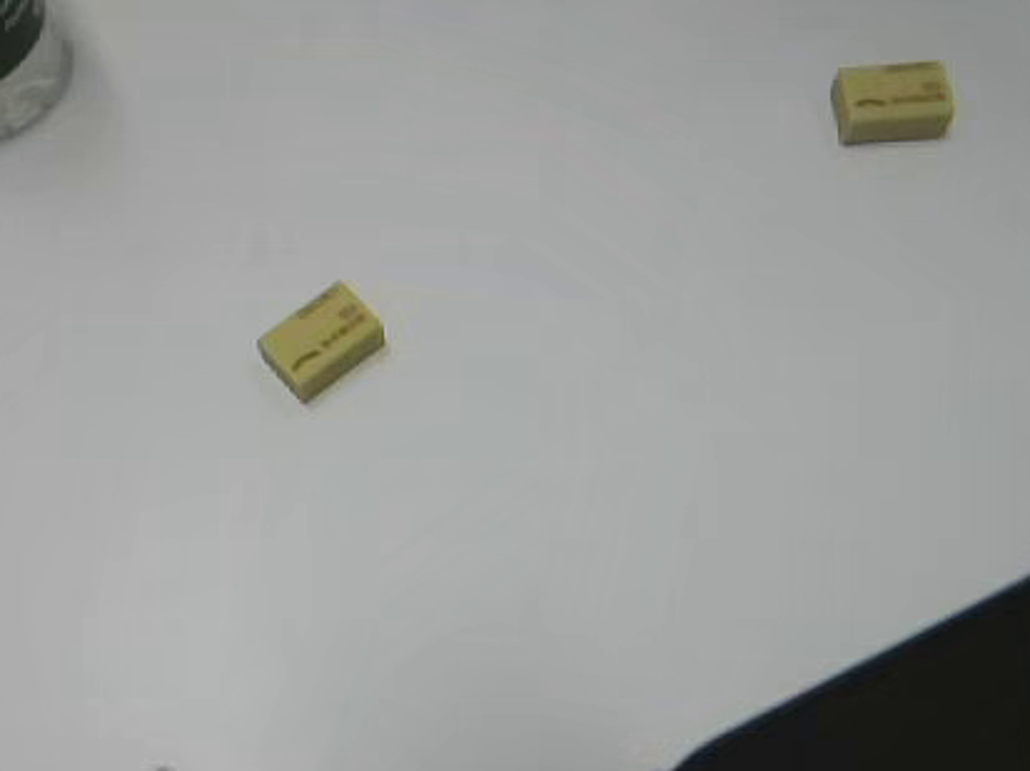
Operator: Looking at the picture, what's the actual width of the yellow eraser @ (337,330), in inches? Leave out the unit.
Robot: 0.9
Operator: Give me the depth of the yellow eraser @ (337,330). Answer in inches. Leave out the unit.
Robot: 14.1
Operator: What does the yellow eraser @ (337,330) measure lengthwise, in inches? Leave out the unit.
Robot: 1.3
